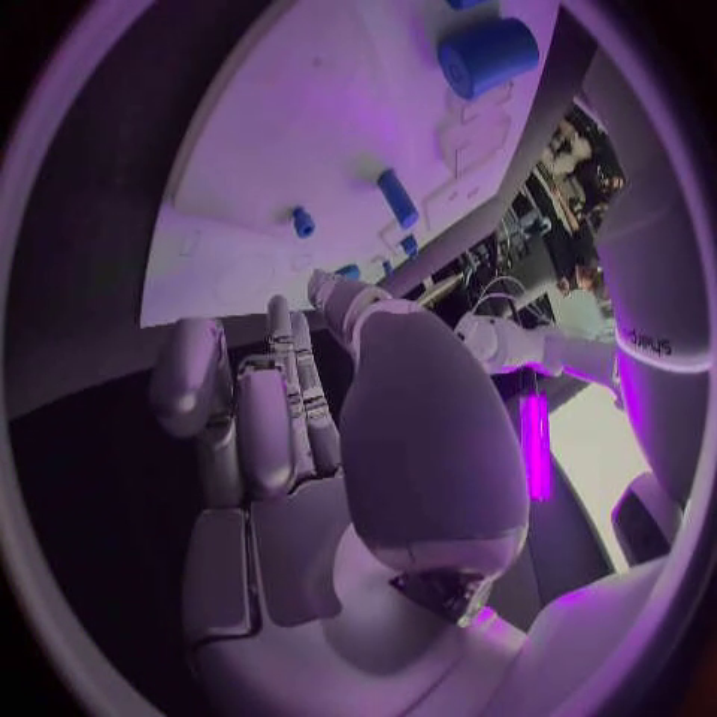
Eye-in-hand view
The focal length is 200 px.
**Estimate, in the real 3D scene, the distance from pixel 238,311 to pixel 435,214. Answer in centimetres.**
29.0 centimetres

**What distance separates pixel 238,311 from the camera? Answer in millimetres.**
212 millimetres

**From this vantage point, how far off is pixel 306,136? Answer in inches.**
3.3 inches

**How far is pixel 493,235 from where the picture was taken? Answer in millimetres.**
713 millimetres

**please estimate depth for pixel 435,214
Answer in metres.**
0.254 metres

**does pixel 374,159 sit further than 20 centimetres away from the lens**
No

